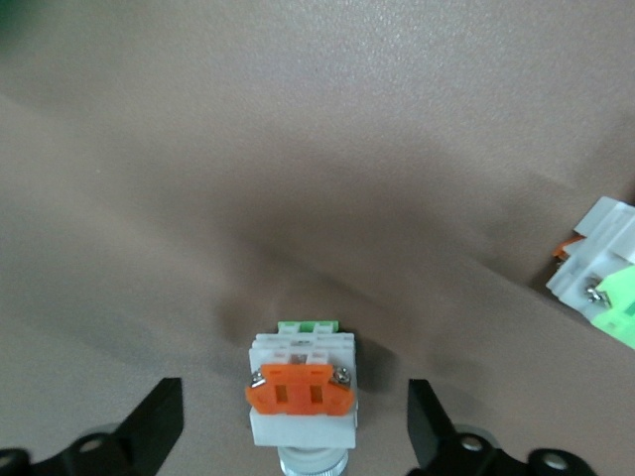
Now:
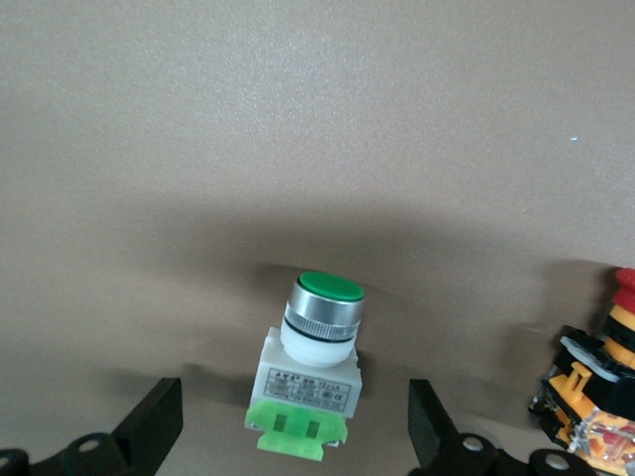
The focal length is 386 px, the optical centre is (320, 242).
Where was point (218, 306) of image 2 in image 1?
[558, 148]
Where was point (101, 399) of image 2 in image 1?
[361, 222]
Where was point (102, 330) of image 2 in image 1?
[401, 137]
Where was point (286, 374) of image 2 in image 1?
out of view
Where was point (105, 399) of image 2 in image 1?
[365, 224]
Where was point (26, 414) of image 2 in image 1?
[267, 214]
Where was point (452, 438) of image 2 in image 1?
on the gripper
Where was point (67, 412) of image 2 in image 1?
[315, 226]
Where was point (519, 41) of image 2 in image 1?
out of view
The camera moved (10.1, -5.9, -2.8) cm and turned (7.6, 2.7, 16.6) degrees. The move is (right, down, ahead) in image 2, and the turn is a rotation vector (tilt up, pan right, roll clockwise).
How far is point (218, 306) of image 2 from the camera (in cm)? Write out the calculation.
In image 1: (558, 148)
Lens distortion: small
Without the rotation = (558, 148) rotated by (-7.6, -2.7, -16.6) degrees = (499, 145)
Parallax in x = 499 - 218 = 281 px
Pixels from centre = 499 - 320 = 179 px
Depth = (focal length * move right - pixels from centre * move ahead) / parallax = (386 * 10.1 - 179 * (-2.8)) / 281 = (3898.6 - (-501.2)) / 281 = 4399.8 / 281 = 15.7 cm
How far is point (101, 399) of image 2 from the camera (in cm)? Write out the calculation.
In image 1: (361, 222)
Lens distortion: small
Without the rotation = (361, 222) rotated by (-7.6, -2.7, -16.6) degrees = (343, 264)
Parallax in x = 343 - 101 = 242 px
Pixels from centre = 343 - 320 = 23 px
Depth = (focal length * move right - pixels from centre * move ahead) / parallax = (386 * 10.1 - 23 * (-2.8)) / 242 = (3898.6 - (-64.4)) / 242 = 3963 / 242 = 16.4 cm
